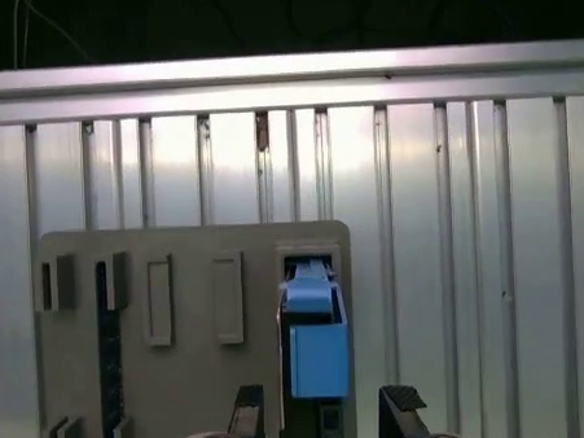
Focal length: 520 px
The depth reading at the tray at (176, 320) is 13.2 inches.
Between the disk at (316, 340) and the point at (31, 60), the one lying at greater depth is the point at (31, 60).
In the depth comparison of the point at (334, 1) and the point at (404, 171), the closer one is the point at (404, 171).
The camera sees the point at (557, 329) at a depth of 13.4 inches.
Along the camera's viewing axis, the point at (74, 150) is 13.7 inches out.
